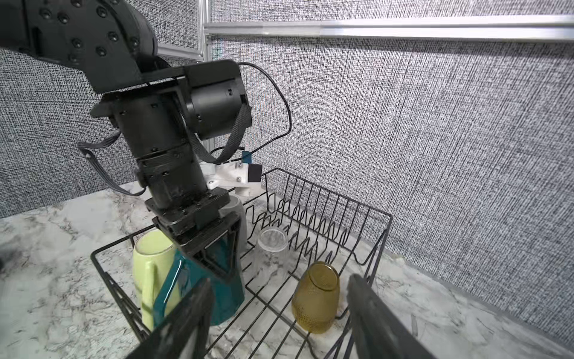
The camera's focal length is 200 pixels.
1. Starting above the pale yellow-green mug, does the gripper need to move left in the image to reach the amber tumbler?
No
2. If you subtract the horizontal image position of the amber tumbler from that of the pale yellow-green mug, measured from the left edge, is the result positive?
No
